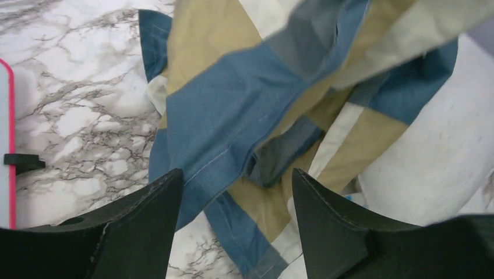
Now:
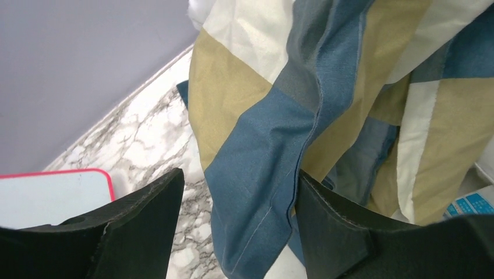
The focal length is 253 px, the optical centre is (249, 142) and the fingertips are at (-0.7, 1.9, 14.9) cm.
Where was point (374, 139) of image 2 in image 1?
[300, 135]
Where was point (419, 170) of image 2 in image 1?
[325, 167]
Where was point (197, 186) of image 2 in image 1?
[123, 121]
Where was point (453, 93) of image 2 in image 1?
[368, 120]
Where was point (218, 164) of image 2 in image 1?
[184, 93]
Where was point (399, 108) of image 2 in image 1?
[330, 118]
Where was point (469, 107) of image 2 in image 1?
[373, 134]
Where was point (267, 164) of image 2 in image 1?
[238, 105]
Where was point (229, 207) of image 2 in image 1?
[185, 135]
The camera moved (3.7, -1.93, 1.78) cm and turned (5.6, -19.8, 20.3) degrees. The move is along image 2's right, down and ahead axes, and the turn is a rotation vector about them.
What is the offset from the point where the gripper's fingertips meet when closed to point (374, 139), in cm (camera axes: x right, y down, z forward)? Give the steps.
Match in image 1: (300, 135)
Lens distortion: small
Without the rotation = (300, 135) rotated by (-5.6, 19.8, -20.3) degrees = (398, 124)
Shift in x = 398 - 374 = 24 px
Pixels from centre = 398 - 249 = 149 px
Depth = (focal length * move right - pixels from centre * move ahead) / shift = (253 * 3.7 - 149 * 1.78) / 24 = (936.1 - 265.22) / 24 = 670.88 / 24 = 28.0 cm
Right of the camera: about 14.0 cm
Down from the camera: about -0.3 cm
Offset = (right, down, depth) - fingertips = (14.0, -0.3, 28.0) - (-0.7, 1.9, 14.9) = (14.7, -2.2, 13.1) cm
Between the fingers? no
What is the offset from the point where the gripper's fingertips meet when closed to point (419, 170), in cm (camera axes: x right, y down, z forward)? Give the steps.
Match in image 1: (325, 167)
Lens distortion: small
Without the rotation = (325, 167) rotated by (-5.6, 19.8, -20.3) degrees = (446, 148)
Shift in x = 446 - 419 = 27 px
Pixels from centre = 446 - 249 = 197 px
Depth = (focal length * move right - pixels from centre * move ahead) / shift = (253 * 3.7 - 197 * 1.78) / 27 = (936.1 - 350.66) / 27 = 585.44 / 27 = 21.7 cm
Right of the camera: about 14.8 cm
Down from the camera: about 2.4 cm
Offset = (right, down, depth) - fingertips = (14.8, 2.4, 21.7) - (-0.7, 1.9, 14.9) = (15.5, 0.5, 6.8) cm
Between the fingers? no
